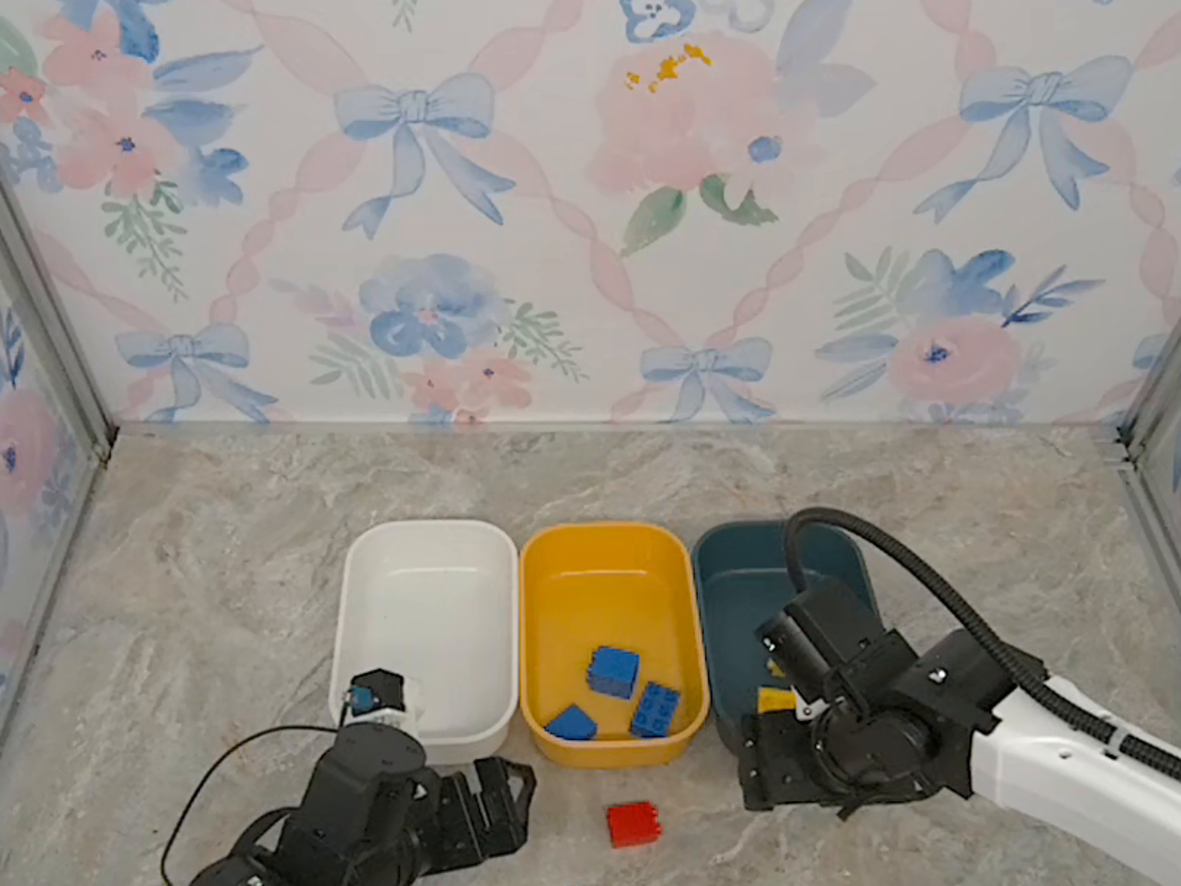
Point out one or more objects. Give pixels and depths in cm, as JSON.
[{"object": "white plastic container", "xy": [435, 600], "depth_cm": 109.3}, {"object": "blue lego brick", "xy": [657, 707], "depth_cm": 98.6}, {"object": "yellow plastic container", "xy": [637, 588], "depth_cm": 108.1}, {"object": "blue lego brick", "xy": [613, 672], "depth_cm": 101.2}, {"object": "dark teal plastic container", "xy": [749, 571], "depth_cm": 109.4}, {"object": "small red lego brick", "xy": [631, 825], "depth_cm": 93.5}]
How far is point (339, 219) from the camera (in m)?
1.065
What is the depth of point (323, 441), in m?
1.220
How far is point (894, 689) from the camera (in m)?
0.593
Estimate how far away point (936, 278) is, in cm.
112.1
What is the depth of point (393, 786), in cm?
64.6
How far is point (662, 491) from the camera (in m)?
1.180
